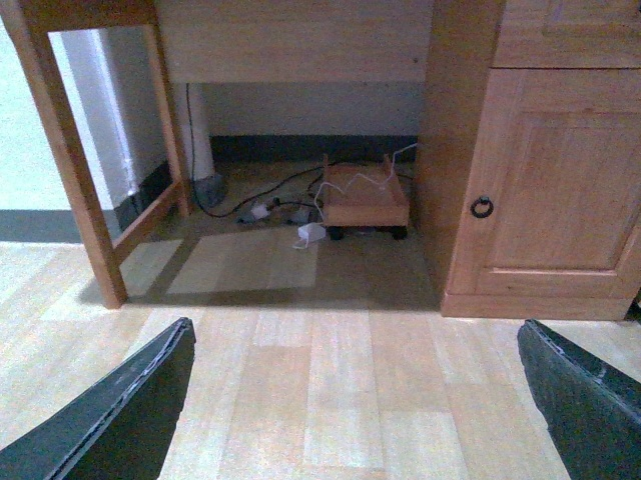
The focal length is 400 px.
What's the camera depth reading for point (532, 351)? about 9.4 centimetres
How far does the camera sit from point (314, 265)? about 111.1 centimetres
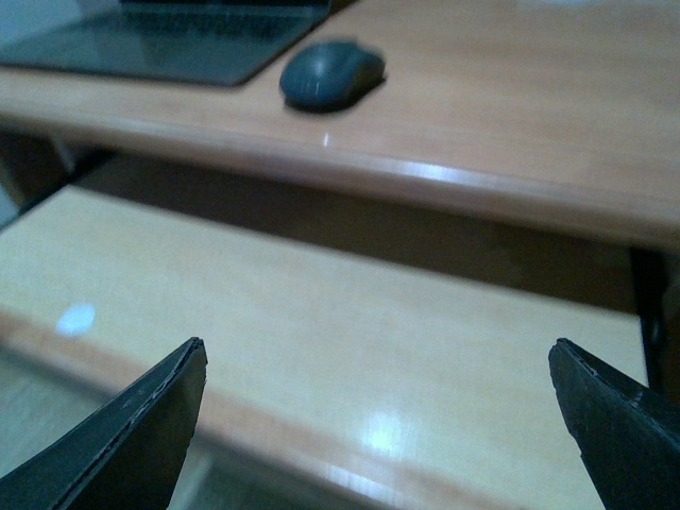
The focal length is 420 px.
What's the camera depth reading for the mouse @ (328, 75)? about 30.1 centimetres
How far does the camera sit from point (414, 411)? about 21.8 centimetres
